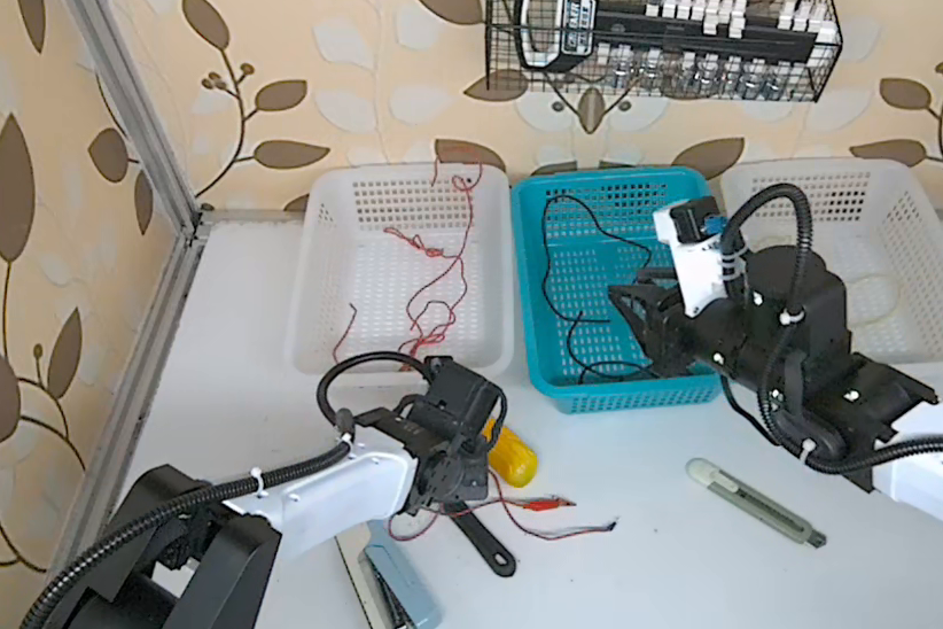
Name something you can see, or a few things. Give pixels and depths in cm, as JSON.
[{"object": "green pipe wrench", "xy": [504, 563], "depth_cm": 89.8}, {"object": "green utility knife", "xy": [700, 470], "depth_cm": 96.4}]
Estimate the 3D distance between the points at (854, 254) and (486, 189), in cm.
51.9
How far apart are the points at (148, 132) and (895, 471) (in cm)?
100.9
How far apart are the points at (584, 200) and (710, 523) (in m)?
0.454
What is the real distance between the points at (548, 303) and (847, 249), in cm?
42.9
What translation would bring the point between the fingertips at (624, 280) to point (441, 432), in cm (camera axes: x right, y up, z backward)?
-16.4, -13.2, 5.1
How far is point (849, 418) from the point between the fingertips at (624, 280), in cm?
26.2
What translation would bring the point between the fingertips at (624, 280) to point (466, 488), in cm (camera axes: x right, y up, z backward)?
-15.1, -20.6, -6.1
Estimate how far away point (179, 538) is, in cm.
51.0
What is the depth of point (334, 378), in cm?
84.5
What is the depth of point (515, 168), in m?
1.189
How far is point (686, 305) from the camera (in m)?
0.687
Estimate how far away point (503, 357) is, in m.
0.949
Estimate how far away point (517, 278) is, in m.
1.019
